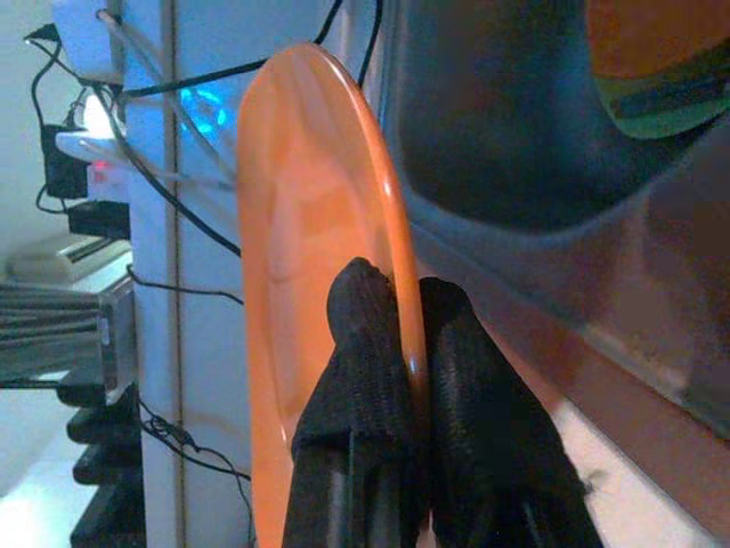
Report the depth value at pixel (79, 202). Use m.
Estimated at 0.512 m.
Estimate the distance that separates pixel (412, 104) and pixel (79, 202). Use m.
About 0.390 m.
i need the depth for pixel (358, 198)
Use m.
About 0.130 m from the camera.
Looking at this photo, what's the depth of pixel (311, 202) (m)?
Somewhere near 0.169 m.
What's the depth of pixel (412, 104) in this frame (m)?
Pixel (412, 104) sits about 0.381 m away.
